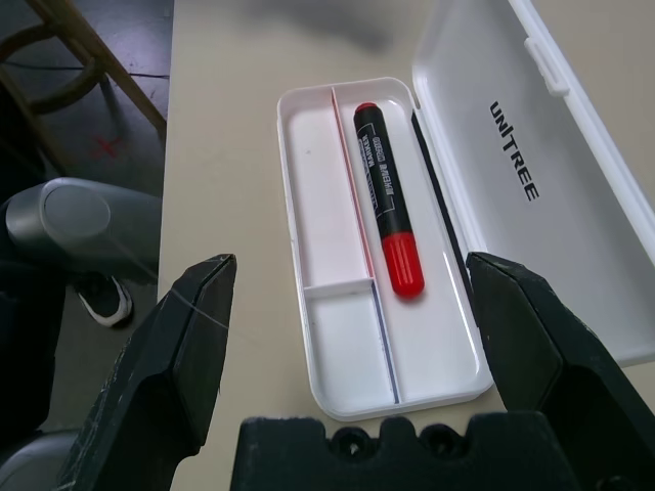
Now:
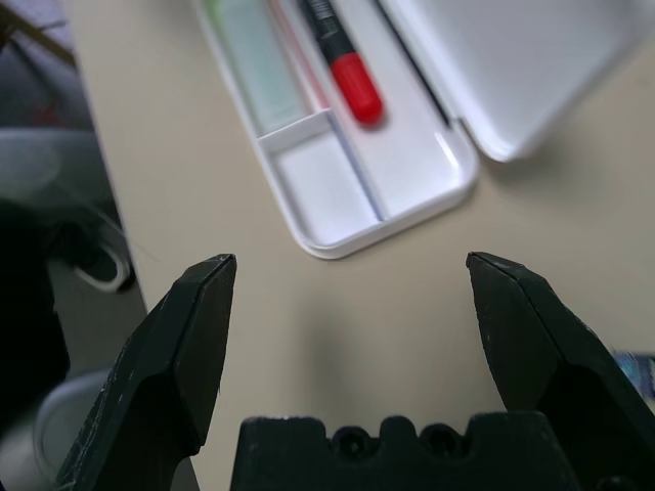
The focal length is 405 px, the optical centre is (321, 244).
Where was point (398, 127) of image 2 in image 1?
[432, 307]
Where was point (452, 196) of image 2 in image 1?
[466, 396]
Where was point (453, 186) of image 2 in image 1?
[470, 386]
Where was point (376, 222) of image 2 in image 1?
[392, 401]
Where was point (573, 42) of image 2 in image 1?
[605, 322]
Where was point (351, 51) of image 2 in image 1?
[404, 231]
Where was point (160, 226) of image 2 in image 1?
hidden
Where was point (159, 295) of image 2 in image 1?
hidden
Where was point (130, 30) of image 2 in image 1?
[217, 149]
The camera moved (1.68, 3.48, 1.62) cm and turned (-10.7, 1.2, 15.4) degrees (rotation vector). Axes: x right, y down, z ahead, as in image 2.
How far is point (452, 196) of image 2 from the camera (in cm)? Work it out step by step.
Match in image 1: (466, 396)
Lens distortion: small
With the camera's turn undone = (466, 396) rotated by (10.7, -1.2, -15.4) degrees = (474, 275)
Disparity in y = 275 - 196 = 79 px
Pixels from centre = 275 - 244 = 31 px
Depth = (focal length * move down - pixels from centre * move ahead) / disparity = (405 * 3.48 - 31 * 1.62) / 79 = (1409.4 - 50.22) / 79 = 1359.18 / 79 = 17.2 cm
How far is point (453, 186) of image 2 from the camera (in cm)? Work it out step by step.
Match in image 1: (470, 386)
Lens distortion: small
With the camera's turn undone = (470, 386) rotated by (10.7, -1.2, -15.4) degrees = (476, 265)
Disparity in y = 265 - 186 = 79 px
Pixels from centre = 265 - 244 = 21 px
Depth = (focal length * move down - pixels from centre * move ahead) / disparity = (405 * 3.48 - 21 * 1.62) / 79 = (1409.4 - 34.02) / 79 = 1375.38 / 79 = 17.4 cm
